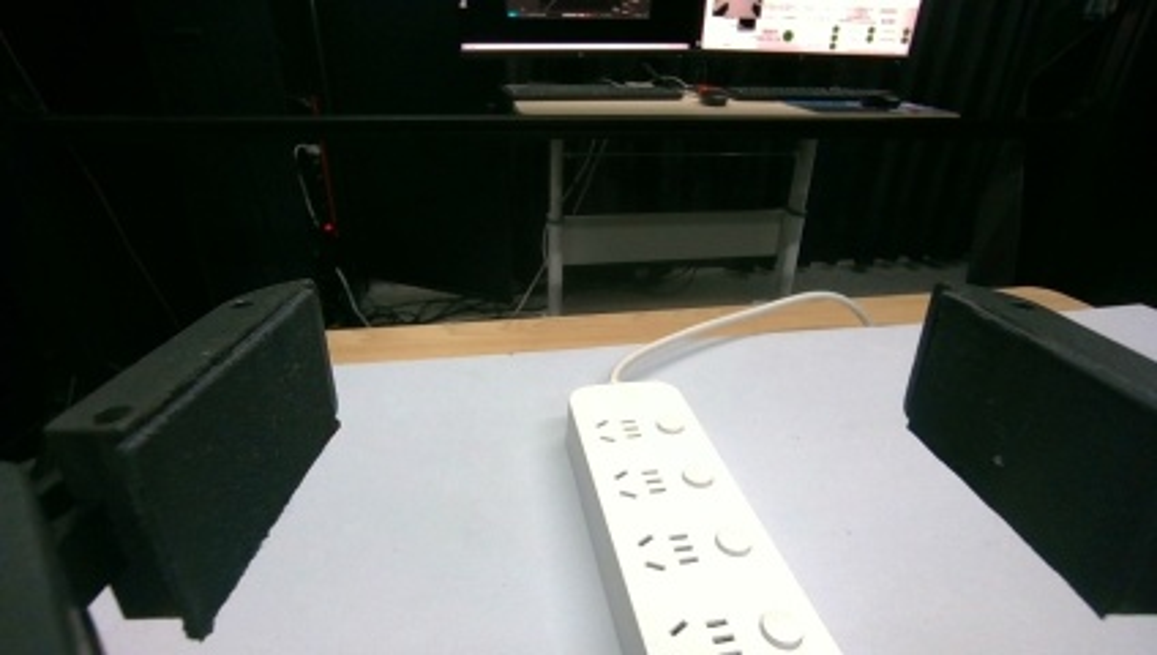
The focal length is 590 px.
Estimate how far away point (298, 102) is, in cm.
181.2
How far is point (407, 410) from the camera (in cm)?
38.7
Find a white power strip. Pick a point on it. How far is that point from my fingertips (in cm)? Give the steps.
Where the fingertips would meet: pixel (631, 338), depth ≈ 11.2 cm
White power strip: pixel (705, 593), depth ≈ 22.6 cm
Forward = object depth - fingertip depth = 22.6 - 11.2 = 11.4 cm
Right of the fingertips ≈ 3.9 cm
Down from the fingertips ≈ 10.0 cm
Straight-line distance = √(forward² + right² + down²) = √(11.4² + 3.9² + 10.0²) = 15.7 cm
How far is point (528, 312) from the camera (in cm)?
206.5
